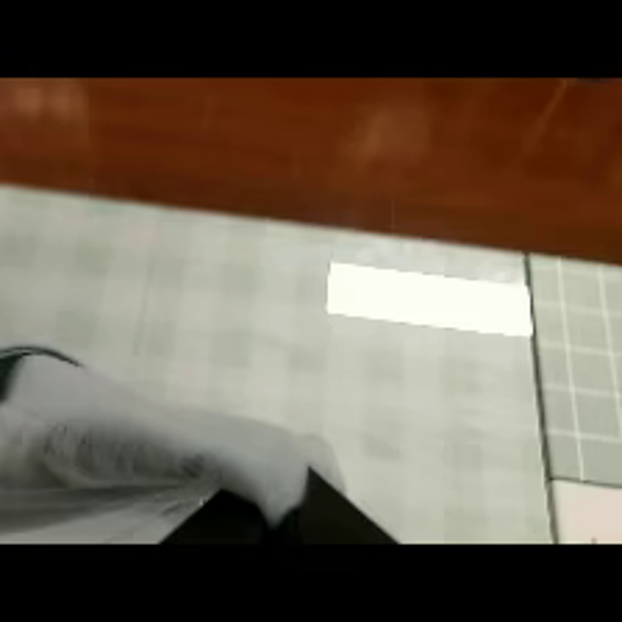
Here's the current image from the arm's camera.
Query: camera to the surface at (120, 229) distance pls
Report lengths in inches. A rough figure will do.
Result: Approximately 27 in
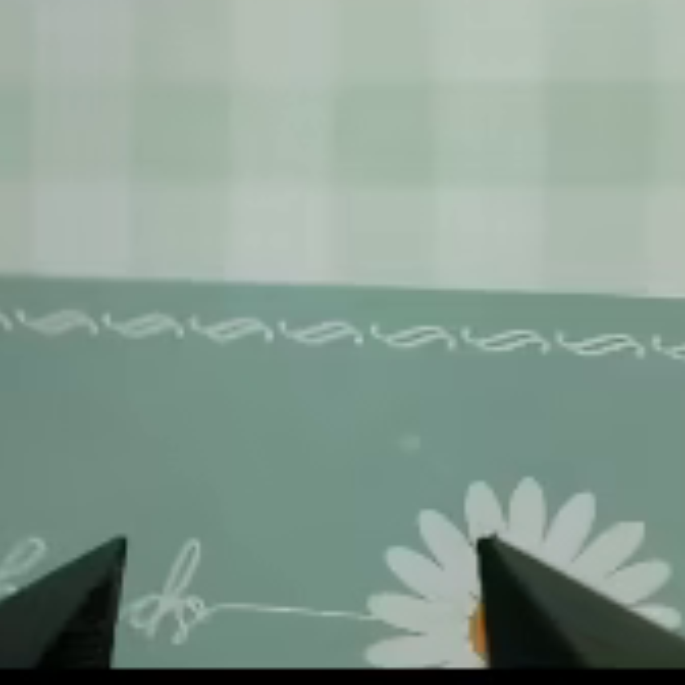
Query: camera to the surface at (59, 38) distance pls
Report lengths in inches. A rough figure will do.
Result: Approximately 15 in
